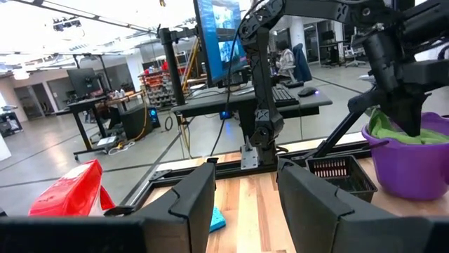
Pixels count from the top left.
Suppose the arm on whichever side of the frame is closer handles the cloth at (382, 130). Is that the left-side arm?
No.
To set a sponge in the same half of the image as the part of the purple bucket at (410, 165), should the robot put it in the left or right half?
Right.
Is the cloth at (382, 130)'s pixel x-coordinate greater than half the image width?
Yes.
